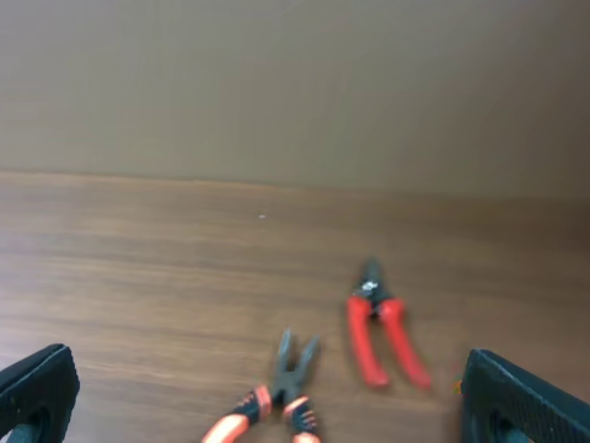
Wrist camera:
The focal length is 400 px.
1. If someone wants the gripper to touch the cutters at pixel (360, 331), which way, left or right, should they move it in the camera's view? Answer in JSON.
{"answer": "right"}
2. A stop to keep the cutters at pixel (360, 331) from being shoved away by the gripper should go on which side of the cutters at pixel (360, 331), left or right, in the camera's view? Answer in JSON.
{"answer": "right"}
